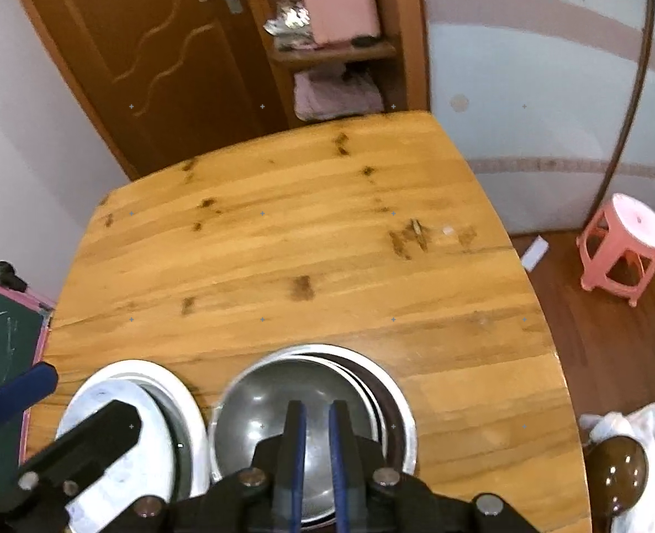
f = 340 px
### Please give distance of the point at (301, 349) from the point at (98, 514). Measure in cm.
About 27.8 cm.

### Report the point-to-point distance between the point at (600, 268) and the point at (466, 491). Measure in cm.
About 110.8 cm.

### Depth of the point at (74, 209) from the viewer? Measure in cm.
About 109.7 cm.

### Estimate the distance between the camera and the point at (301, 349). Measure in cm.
About 25.3 cm.

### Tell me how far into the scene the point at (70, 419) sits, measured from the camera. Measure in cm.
About 26.7 cm.

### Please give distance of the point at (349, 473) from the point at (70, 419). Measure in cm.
About 36.8 cm.

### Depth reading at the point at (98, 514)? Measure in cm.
About 21.1 cm.

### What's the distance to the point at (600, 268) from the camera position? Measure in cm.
About 90.1 cm.

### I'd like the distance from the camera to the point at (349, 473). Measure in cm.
About 7.5 cm.

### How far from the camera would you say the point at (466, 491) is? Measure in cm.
About 20.6 cm.

